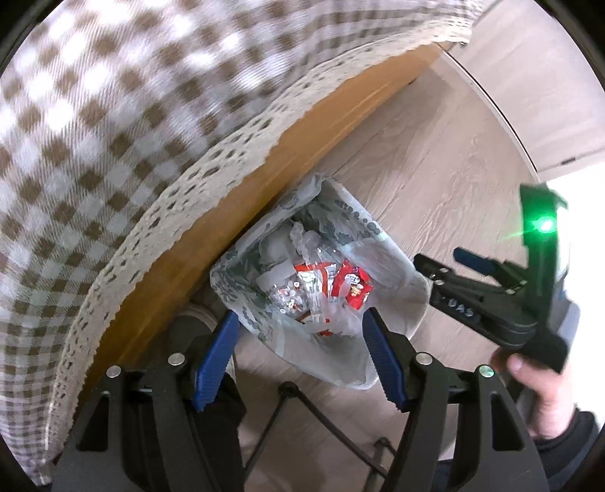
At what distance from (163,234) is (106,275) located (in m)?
0.033

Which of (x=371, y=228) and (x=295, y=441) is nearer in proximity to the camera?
(x=371, y=228)

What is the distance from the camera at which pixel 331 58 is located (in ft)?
0.274

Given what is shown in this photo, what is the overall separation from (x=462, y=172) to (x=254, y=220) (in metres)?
0.687

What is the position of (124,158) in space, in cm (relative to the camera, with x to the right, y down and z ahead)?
(-4.8, -2.6, 4.6)

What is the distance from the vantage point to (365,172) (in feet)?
1.684

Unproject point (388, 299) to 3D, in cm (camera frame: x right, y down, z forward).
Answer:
(16.7, 8.3, 40.9)

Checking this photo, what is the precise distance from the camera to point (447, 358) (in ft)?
1.741

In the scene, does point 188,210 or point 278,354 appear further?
point 278,354

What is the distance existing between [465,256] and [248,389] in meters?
0.473

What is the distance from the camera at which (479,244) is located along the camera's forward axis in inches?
22.49

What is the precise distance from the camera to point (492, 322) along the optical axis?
0.337 ft

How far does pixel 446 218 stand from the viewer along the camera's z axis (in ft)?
1.803

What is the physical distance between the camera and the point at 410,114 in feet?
1.836

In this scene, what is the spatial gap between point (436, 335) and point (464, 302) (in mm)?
515

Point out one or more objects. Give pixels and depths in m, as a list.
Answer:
- brown checked tablecloth (132,133): 0.044 m
- leaf-patterned plastic bag (378,261): 0.355 m

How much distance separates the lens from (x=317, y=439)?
455 millimetres

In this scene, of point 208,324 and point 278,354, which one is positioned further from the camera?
point 208,324
